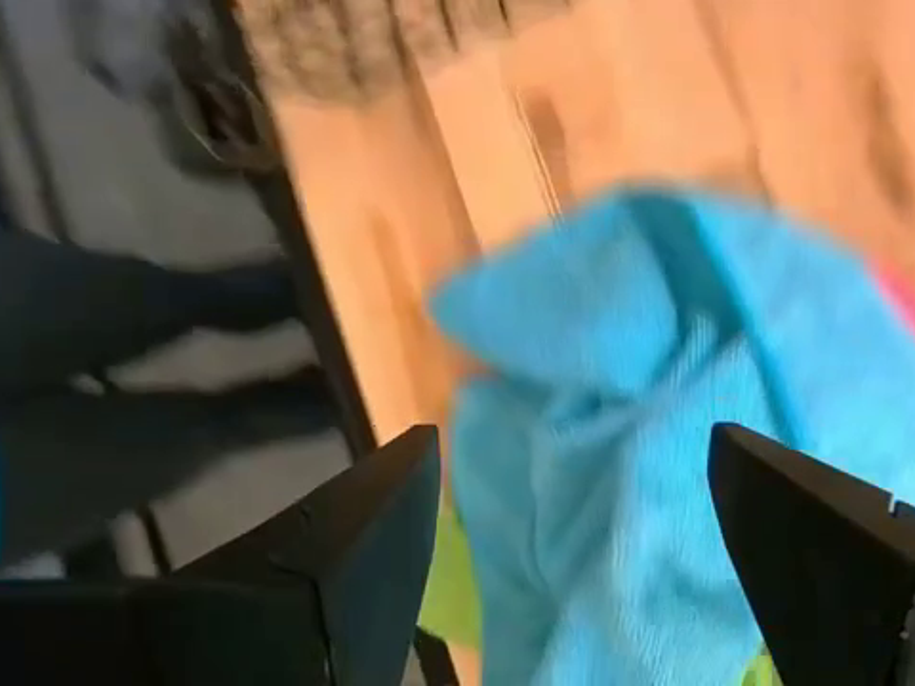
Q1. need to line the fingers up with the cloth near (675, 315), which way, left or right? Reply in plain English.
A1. I'd say right.

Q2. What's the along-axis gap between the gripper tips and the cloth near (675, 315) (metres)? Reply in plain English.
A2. Approximately 0.116 metres.

